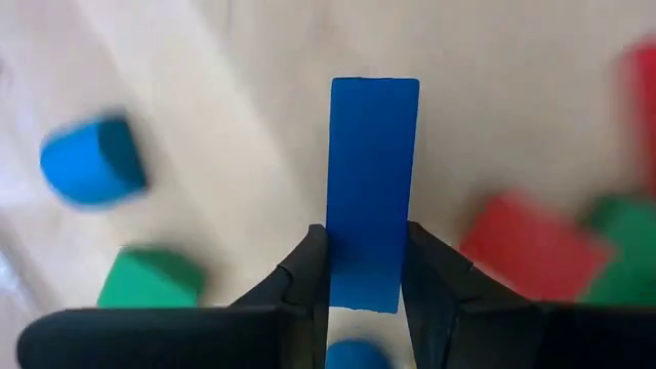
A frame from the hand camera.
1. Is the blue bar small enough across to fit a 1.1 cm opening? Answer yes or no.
No
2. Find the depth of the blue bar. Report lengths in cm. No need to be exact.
~10 cm
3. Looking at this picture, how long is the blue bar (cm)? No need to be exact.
~7 cm
